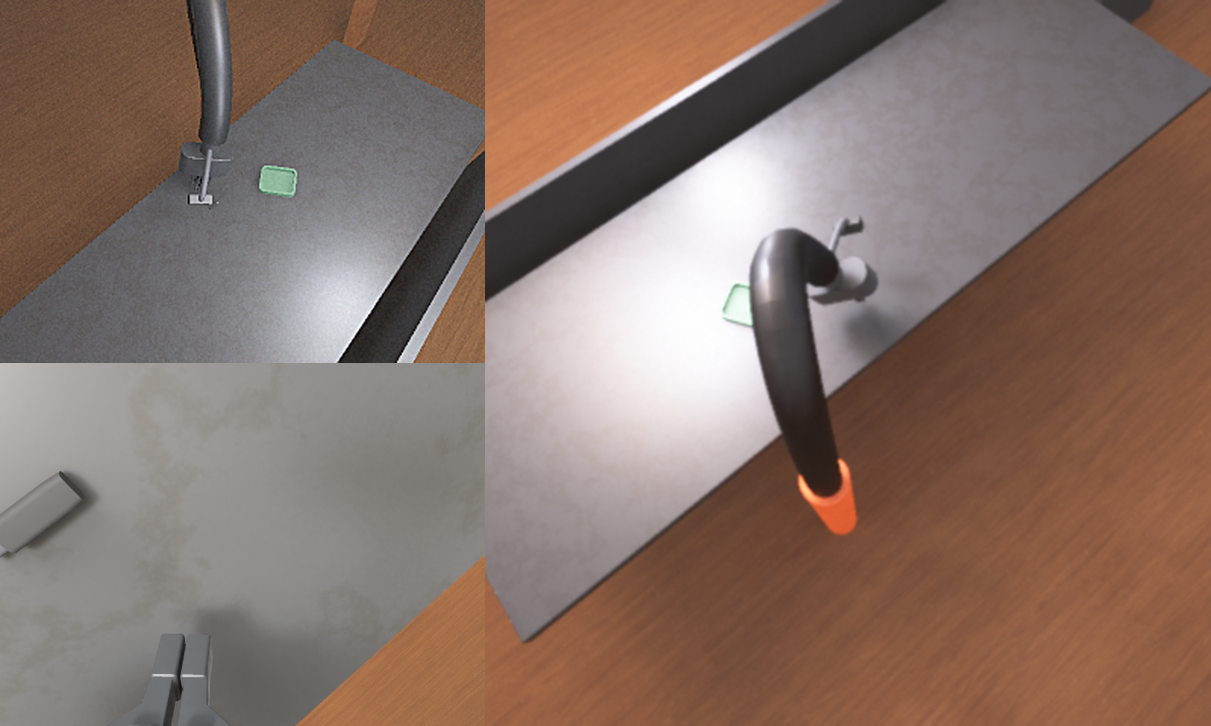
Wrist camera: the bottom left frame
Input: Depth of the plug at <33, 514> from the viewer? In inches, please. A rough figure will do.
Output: 4
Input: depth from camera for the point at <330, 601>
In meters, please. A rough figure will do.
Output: 0.17
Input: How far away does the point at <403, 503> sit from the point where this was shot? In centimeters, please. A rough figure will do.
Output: 16
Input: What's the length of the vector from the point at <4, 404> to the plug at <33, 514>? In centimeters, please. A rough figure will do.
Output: 3
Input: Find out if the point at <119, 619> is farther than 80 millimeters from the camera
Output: Yes.
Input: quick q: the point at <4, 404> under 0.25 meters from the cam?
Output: Yes.
